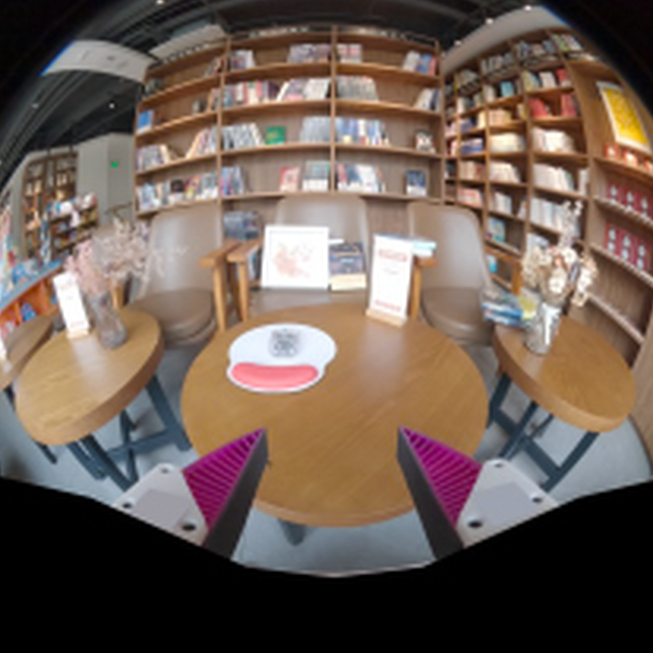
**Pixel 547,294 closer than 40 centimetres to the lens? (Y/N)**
N

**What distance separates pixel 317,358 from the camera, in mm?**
579

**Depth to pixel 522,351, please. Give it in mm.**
598

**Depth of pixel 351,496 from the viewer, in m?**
0.310

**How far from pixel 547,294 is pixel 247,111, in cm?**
231.2

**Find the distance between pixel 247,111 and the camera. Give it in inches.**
64.2

